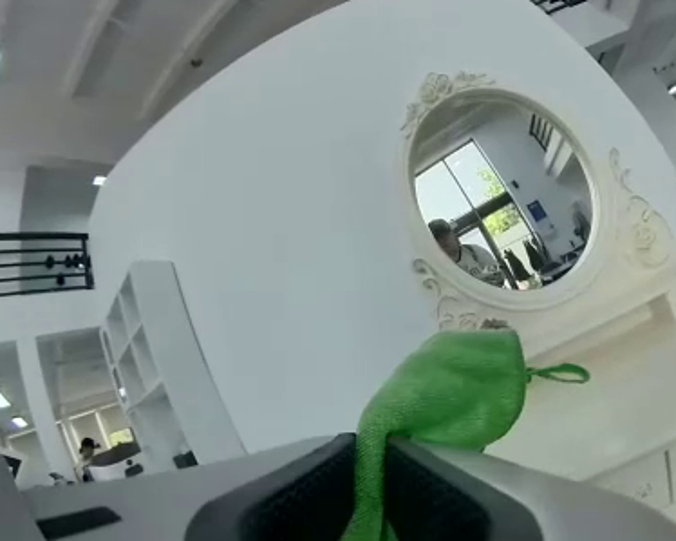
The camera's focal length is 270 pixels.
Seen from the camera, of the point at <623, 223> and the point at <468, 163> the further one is the point at <468, 163>.
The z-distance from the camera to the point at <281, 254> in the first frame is 1041 mm.
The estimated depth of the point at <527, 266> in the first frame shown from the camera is 620 mm.
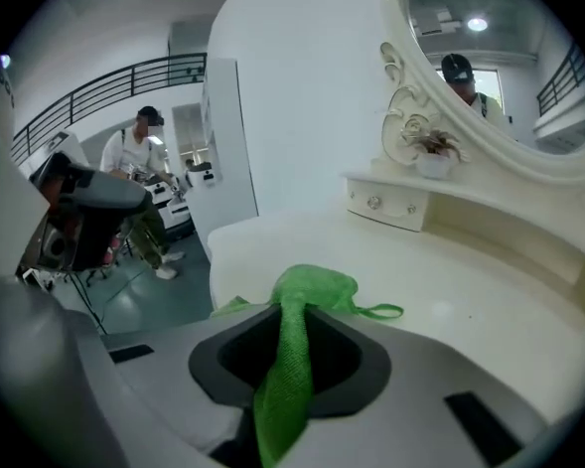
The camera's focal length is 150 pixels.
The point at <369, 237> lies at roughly 232 mm from the camera.
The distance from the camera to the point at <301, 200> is 758 mm.
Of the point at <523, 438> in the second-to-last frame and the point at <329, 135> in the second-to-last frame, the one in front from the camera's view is the point at <523, 438> in the second-to-last frame.
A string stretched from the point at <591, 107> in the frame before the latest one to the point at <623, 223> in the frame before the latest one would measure 321 mm.
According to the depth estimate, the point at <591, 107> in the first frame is 483 mm from the camera.
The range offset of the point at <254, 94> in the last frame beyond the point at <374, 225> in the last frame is 497 mm.
